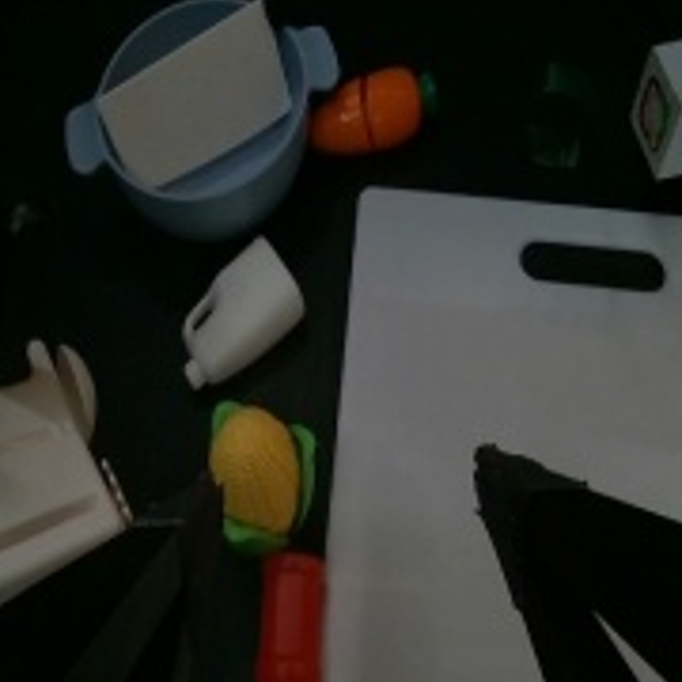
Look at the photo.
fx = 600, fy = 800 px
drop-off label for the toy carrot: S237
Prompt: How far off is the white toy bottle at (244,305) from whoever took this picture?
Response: 31.7 centimeters

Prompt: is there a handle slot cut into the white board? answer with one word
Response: yes

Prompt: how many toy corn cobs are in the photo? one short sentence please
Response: there is one toy corn cob.

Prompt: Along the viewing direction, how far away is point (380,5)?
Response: 45.6 centimeters

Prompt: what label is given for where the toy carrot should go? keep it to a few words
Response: S237

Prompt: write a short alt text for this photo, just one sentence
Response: toy food, a blue pot and a white cutting board on a dark surface, seen from between two gripper fingers.

